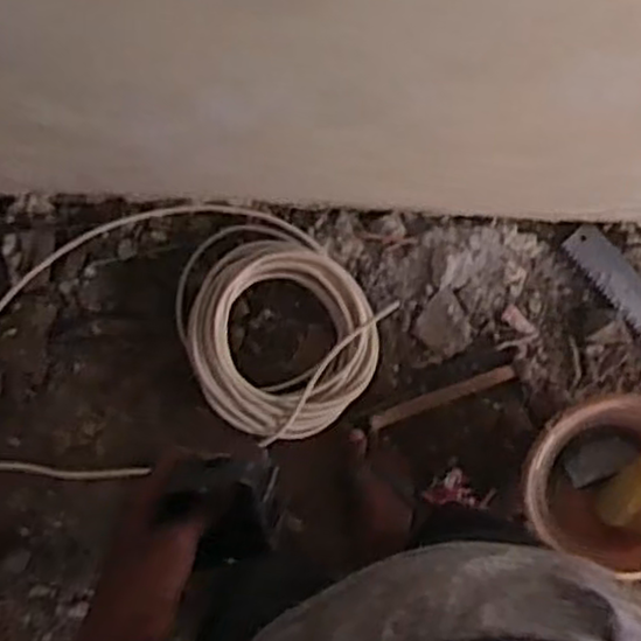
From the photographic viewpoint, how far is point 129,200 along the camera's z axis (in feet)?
4.505

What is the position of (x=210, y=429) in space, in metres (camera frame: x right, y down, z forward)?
(-0.173, 0.176, 1.395)

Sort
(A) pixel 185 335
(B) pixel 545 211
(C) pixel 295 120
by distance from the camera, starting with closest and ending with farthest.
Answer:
(C) pixel 295 120 < (B) pixel 545 211 < (A) pixel 185 335

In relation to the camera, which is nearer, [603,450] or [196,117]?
[196,117]

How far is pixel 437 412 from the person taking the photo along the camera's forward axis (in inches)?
55.33

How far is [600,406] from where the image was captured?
1271 millimetres

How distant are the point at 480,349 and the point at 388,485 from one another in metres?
0.276

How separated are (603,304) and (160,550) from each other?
106.2cm

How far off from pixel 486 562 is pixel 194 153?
0.590 meters

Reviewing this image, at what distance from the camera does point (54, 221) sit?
54.53 inches

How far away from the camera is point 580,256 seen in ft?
4.657

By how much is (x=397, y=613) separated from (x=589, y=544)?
2.866ft

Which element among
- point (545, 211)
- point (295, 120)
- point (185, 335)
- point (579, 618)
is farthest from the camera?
point (185, 335)

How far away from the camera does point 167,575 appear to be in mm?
559

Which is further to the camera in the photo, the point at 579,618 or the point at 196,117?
the point at 196,117

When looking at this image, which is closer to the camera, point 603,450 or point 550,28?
point 550,28

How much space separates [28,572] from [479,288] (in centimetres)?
84.0

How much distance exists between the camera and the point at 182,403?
1413mm

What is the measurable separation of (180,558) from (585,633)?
26.5 cm

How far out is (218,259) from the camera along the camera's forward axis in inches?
54.58

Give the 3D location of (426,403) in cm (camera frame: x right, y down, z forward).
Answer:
(18.1, 13.9, 139.9)

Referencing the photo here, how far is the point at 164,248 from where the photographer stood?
140.9 centimetres

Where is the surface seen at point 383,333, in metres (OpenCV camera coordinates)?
(0.108, 0.021, 1.397)
